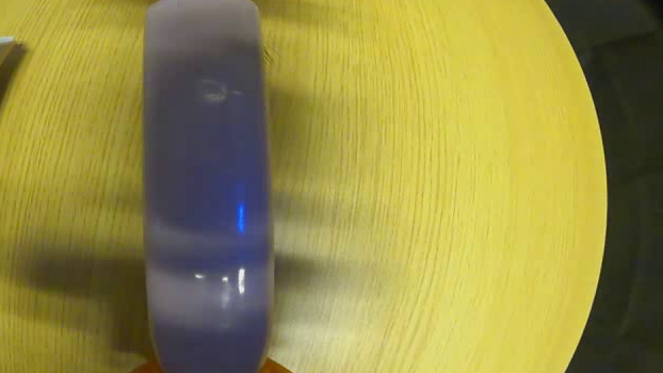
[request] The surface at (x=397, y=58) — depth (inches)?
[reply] Approximately 7.0 in.
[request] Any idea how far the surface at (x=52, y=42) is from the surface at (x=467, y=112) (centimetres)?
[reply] Around 23.3 cm, point to point.
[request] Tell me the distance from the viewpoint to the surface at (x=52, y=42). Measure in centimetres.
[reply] Estimated at 12.1 cm.
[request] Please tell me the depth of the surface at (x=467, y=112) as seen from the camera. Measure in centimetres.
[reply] Roughly 19.0 cm.
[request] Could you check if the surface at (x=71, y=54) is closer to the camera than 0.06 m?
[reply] no
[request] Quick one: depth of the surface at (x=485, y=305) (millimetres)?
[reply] I'd say 183 mm.
